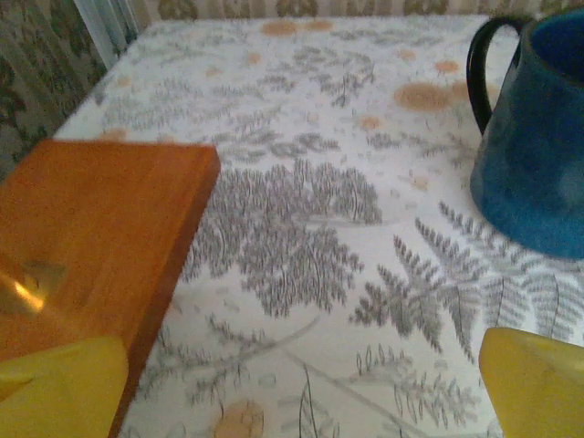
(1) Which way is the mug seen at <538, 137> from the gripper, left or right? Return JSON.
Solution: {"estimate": "right"}
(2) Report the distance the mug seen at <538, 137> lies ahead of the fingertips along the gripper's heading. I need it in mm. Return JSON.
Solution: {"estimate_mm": 72}
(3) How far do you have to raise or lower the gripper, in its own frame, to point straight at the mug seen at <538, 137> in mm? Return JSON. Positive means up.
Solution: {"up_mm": 40}
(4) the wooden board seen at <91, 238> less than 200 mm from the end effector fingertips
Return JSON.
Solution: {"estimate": true}
